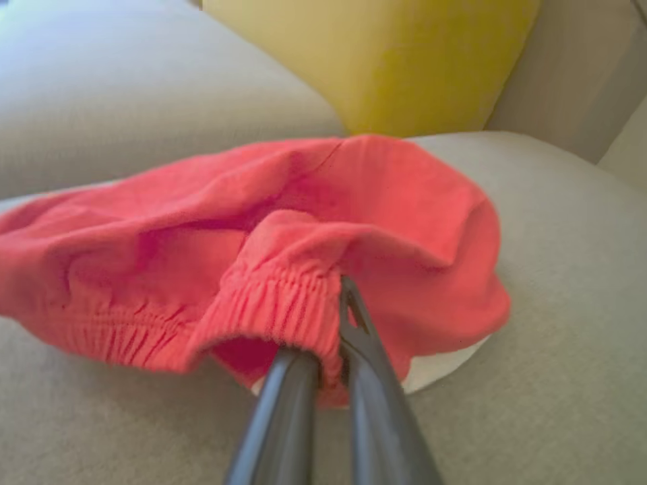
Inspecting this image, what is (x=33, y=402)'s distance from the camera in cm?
14.7

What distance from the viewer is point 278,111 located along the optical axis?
1.768 feet

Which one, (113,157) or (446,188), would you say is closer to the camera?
(446,188)

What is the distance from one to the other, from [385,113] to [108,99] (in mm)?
415

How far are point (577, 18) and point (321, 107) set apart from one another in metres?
0.441

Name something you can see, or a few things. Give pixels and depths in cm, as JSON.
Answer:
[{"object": "garment", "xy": [221, 222], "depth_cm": 14.1}]

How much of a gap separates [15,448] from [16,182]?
1.234 feet

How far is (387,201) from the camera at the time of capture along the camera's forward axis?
0.676 feet

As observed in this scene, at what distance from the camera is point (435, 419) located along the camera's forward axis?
16.7 cm

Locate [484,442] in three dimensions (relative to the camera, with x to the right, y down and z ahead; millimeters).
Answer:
(79, 98, 163)

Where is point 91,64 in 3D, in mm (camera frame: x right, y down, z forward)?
(-395, -304, 546)

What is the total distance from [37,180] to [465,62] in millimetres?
627

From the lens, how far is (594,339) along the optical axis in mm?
221

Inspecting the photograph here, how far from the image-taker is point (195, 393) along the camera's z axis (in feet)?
0.522

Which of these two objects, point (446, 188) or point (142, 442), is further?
point (446, 188)

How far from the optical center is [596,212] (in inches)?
14.15

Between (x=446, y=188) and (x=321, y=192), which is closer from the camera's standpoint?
(x=321, y=192)

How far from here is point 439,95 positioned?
1.794ft
